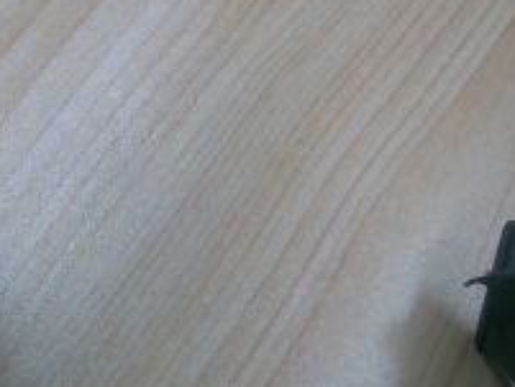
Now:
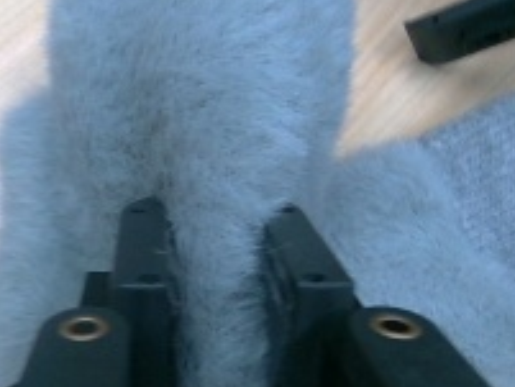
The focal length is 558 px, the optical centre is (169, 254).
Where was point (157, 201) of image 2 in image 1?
out of view
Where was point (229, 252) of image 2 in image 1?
out of view
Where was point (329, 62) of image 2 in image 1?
out of view
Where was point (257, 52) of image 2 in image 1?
out of view
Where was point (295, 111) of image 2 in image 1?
out of view
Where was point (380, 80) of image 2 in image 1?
out of view
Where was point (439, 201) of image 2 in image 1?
out of view
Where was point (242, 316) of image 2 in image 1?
out of view
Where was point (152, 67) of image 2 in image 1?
out of view
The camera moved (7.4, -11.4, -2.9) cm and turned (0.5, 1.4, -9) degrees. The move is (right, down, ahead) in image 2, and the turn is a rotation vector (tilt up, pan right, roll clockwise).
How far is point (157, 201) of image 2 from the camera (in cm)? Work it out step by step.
Same point in image 1: out of view, so can't triangulate
Depth ≈ 11.2 cm
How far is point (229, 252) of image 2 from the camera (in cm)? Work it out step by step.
Same point in image 1: out of view, so can't triangulate
Depth ≈ 9.8 cm
